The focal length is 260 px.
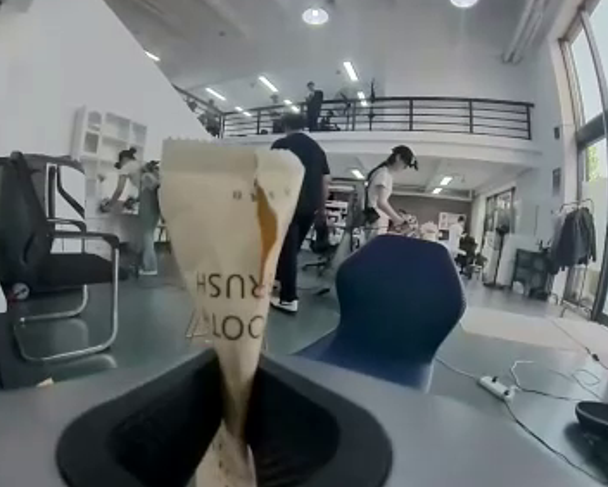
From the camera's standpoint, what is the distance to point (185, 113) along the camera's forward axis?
3888 mm

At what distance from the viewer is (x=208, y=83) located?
7014mm

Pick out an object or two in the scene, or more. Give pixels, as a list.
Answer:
- wrapped toothbrush (227,289)

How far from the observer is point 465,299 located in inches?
32.25

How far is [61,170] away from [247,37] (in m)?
6.731

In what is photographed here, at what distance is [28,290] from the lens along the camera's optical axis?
1.163 meters

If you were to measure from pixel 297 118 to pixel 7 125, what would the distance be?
596.7 cm

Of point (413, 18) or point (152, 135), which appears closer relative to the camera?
point (152, 135)

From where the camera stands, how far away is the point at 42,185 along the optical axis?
3.913 ft

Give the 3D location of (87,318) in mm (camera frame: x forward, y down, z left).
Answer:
(1281, 532, 1364)

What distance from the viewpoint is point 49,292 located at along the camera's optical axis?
4.488 ft

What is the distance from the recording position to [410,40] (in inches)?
198.46

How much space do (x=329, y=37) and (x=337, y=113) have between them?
207.2 centimetres

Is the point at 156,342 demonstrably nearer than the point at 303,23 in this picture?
Yes

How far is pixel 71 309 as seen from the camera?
1.287m

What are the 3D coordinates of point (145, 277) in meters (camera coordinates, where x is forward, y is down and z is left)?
(2.442, 0.396, 1.673)

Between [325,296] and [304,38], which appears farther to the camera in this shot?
[304,38]

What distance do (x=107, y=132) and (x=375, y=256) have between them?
11.184 feet
